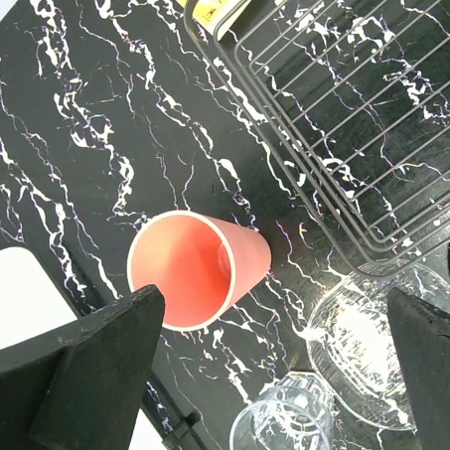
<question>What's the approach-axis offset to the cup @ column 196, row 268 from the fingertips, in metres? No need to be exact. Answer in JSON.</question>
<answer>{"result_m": 0.14}</answer>
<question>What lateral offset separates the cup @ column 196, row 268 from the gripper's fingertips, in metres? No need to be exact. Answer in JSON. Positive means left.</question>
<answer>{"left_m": 0.08}</answer>
